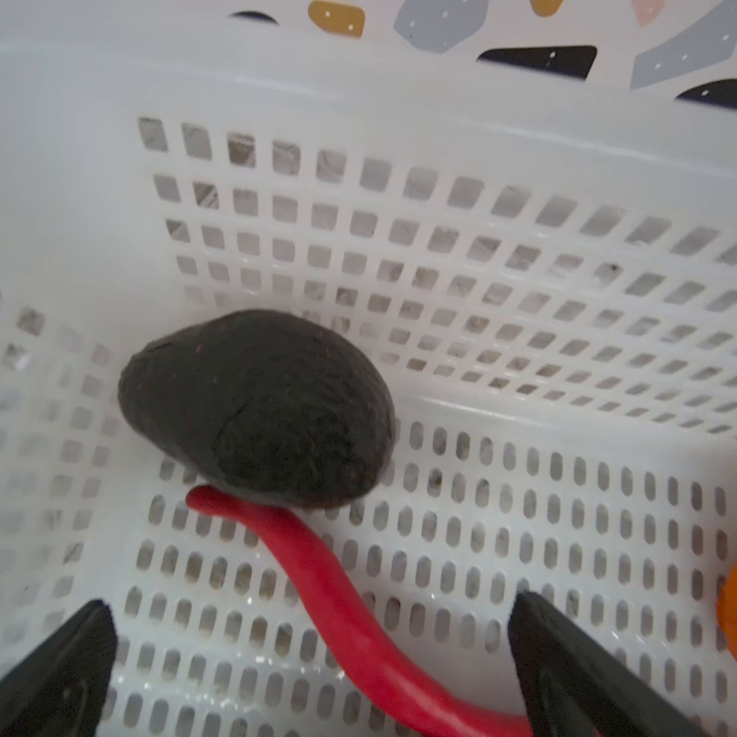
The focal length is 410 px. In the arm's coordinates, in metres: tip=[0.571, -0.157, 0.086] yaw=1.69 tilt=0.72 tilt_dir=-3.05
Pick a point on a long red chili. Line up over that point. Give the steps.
Long red chili: pixel (389, 679)
Going straight down, the gripper lands at: (302, 584)
Offset right in the image ≈ 0.027 m
Offset up in the image ≈ -0.026 m
Image right, in the arm's axes = (cos(yaw), sin(yaw)) = (cos(1.69), sin(1.69)) = (-0.119, 0.993)
Image up, in the arm's axes = (-sin(yaw), cos(yaw)) = (-0.993, -0.119)
Move = offset right * image right + offset up * image up = 0.027 * (-0.119, 0.993) + (-0.026) * (-0.993, -0.119) = (0.023, 0.030) m
Goal = tip + move = (0.571, -0.157) + (0.023, 0.030) = (0.594, -0.127) m
Length of the move = sqrt(0.023^2 + 0.030^2) = 0.038 m
Lined up before the move (within 0.02 m)? 0.038 >= 0.02, so no
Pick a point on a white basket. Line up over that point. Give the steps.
White basket: pixel (610, 272)
Going straight down, the gripper lands at: (302, 584)
Offset right in the image ≈ 0.076 m
Offset up in the image ≈ 0.077 m
Image right, in the arm's axes = (cos(yaw), sin(yaw)) = (cos(1.69), sin(1.69)) = (-0.119, 0.993)
Image up, in the arm's axes = (-sin(yaw), cos(yaw)) = (-0.993, -0.119)
Move = offset right * image right + offset up * image up = 0.076 * (-0.119, 0.993) + 0.077 * (-0.993, -0.119) = (-0.086, 0.066) m
Goal = tip + move = (0.571, -0.157) + (-0.086, 0.066) = (0.485, -0.091) m
Length of the move = sqrt((-0.086)^2 + 0.066^2) = 0.108 m
Lined up before the move (within 0.02 m)? 0.108 >= 0.02, so no
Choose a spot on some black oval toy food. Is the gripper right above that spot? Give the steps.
Black oval toy food: pixel (253, 395)
Going straight down, the gripper lands at: (302, 584)
Offset right in the image ≈ -0.015 m
Offset up in the image ≈ 0.052 m
Image right, in the arm's axes = (cos(yaw), sin(yaw)) = (cos(1.69), sin(1.69)) = (-0.119, 0.993)
Image up, in the arm's axes = (-sin(yaw), cos(yaw)) = (-0.993, -0.119)
Move = offset right * image right + offset up * image up = -0.015 * (-0.119, 0.993) + 0.052 * (-0.993, -0.119) = (-0.050, -0.021) m
Goal = tip + move = (0.571, -0.157) + (-0.050, -0.021) = (0.521, -0.178) m
Length of the move = sqrt((-0.050)^2 + (-0.021)^2) = 0.054 m
Lined up (within 0.02 m)? 0.054 >= 0.02, so no
